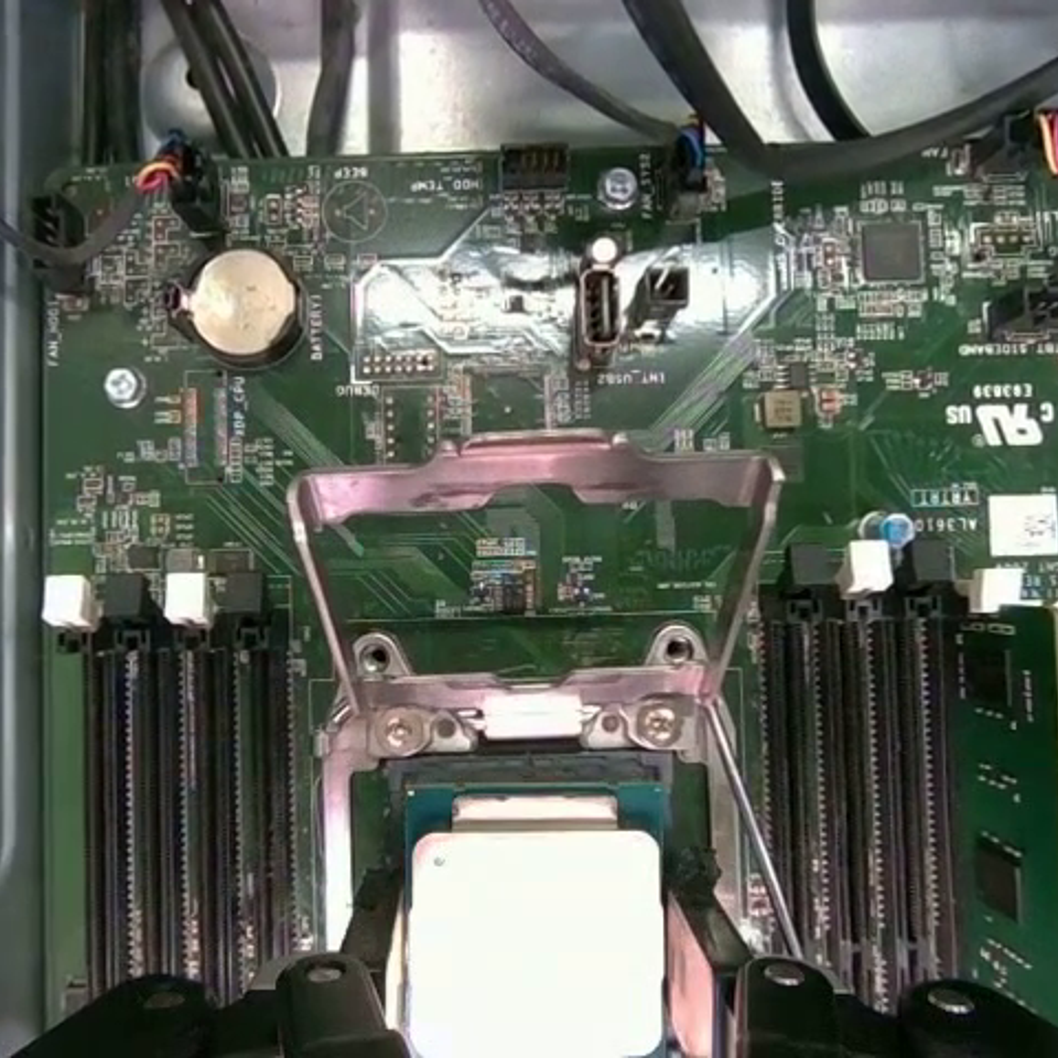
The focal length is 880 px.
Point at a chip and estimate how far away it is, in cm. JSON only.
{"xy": [891, 247], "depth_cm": 16.7}
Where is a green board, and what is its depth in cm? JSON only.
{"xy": [836, 298], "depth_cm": 16.6}
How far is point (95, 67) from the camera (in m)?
0.185
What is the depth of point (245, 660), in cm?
16.1
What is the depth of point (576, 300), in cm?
16.4
